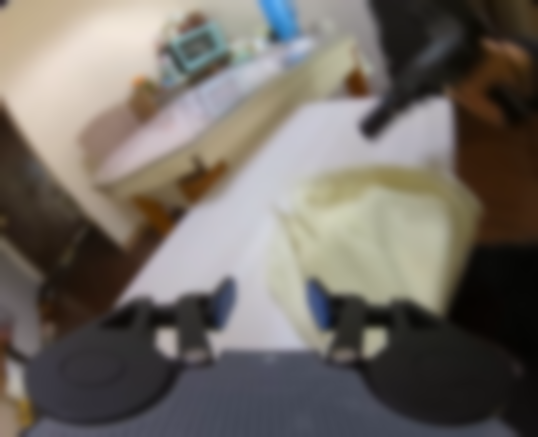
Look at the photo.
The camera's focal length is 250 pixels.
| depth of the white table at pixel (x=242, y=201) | 380 mm |
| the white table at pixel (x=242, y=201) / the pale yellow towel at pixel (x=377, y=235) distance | 218 mm |
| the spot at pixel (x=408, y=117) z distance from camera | 353 mm |
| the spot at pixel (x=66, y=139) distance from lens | 1223 mm |
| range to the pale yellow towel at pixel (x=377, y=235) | 221 mm |
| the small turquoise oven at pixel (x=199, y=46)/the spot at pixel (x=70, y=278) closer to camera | The small turquoise oven at pixel (x=199, y=46) |
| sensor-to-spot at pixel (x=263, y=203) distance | 355 mm |
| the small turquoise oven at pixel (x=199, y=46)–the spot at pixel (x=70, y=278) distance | 2535 mm |
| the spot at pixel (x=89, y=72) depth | 1184 mm |
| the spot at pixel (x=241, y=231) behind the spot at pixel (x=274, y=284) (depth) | 89 mm |
